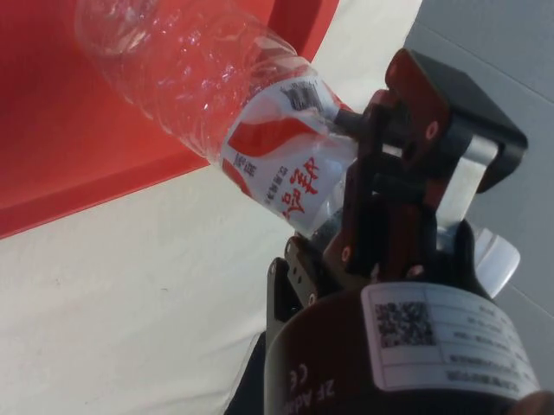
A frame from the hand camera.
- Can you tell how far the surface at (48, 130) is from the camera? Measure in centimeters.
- Approximately 30.8 centimeters.
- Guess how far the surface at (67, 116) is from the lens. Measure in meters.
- About 0.311 meters.
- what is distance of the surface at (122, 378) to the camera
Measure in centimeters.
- The camera is 62.1 centimeters from the surface at (122, 378).
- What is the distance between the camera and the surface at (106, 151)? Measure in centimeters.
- About 35.3 centimeters.
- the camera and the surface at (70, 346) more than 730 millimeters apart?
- No
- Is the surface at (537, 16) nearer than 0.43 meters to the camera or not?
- No
